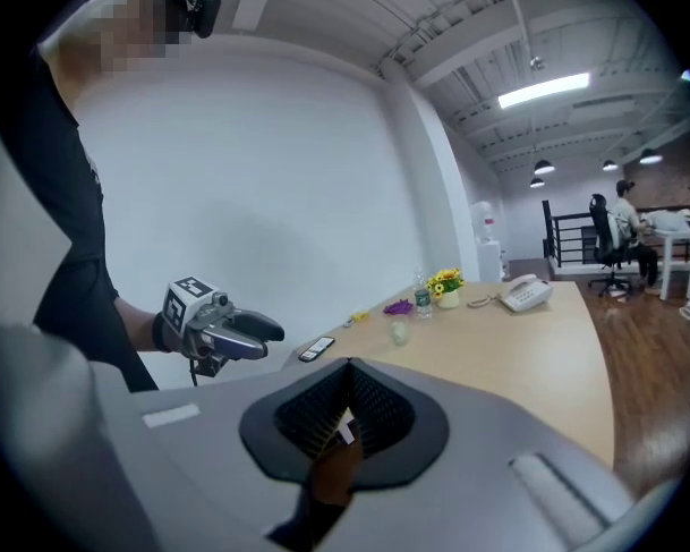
What's the z-distance of the point at <508, 237> from the camera?
Options: 7.8 ft | 18.5 ft | 12.0 ft | 28.5 ft
12.0 ft
How far is the point at <397, 251> from the point at <245, 354>?
Options: 6.2 ft | 2.2 ft | 10.4 ft | 3.7 ft
3.7 ft
What depth does the camera see the point at <245, 354> at?
Options: 0.7 ft | 1.5 ft | 1.0 ft
0.7 ft
Can you tell how far the point at <359, 198> is from the camera?
Options: 3.3 ft | 5.4 ft | 9.0 ft | 2.0 ft
3.3 ft
how far is it the point at <508, 237> to the point at <359, 198>
Options: 17.4 ft | 54.4 ft | 30.8 ft | 96.3 ft
17.4 ft
At what distance from the camera does the point at <397, 251> appear?
Options: 1.8 ft | 3.9 ft
3.9 ft
